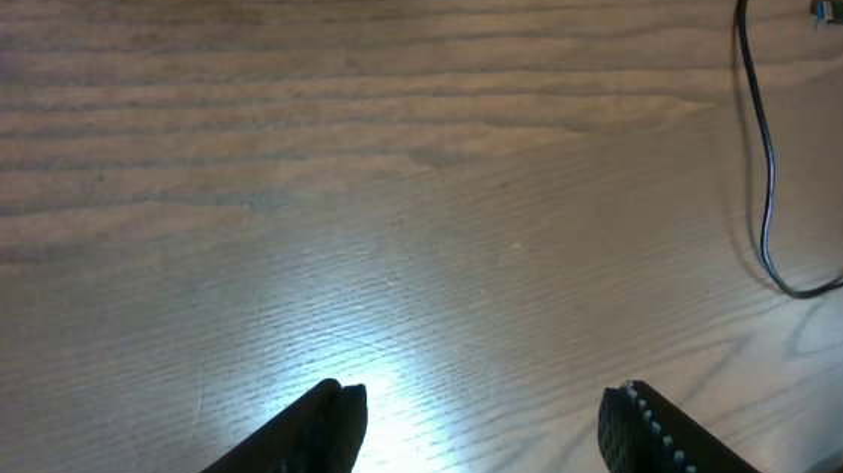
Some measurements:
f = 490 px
* **claw alignment to the small plug at [833, 11] (inches):** 9.9 right and 2.5 up
* **jaw tips to the small plug at [833, 11] forward along the tool axis (inches):** 12.4
